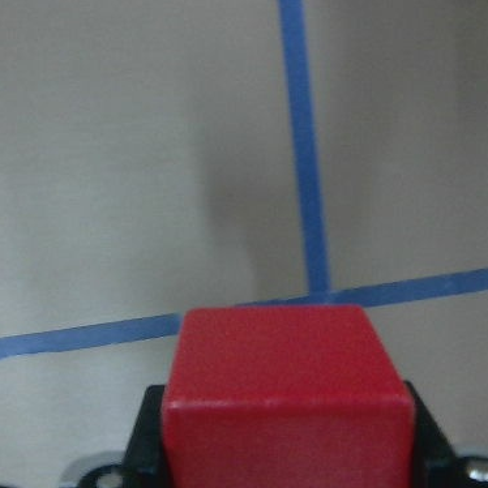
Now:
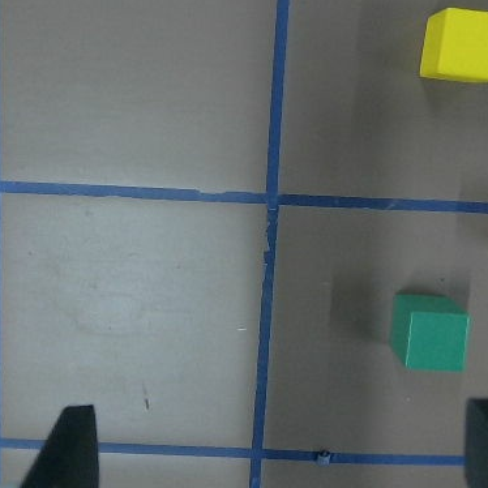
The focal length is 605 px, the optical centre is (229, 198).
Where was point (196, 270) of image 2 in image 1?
hidden
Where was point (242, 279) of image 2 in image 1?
hidden
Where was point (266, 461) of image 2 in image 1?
out of view
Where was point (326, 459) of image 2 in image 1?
out of view
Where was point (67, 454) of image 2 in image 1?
on the gripper
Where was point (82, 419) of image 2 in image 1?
on the gripper
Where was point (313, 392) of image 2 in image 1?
out of view
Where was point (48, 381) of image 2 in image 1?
out of view
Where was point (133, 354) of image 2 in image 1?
out of view
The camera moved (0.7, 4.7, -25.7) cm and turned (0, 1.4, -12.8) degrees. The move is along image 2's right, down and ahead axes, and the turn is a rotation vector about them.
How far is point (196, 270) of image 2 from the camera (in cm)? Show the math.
Match in image 1: hidden, so can't triangulate
Estimated depth ~ 52.8 cm
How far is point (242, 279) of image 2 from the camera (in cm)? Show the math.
Match in image 1: hidden, so can't triangulate
Estimated depth ~ 52.9 cm
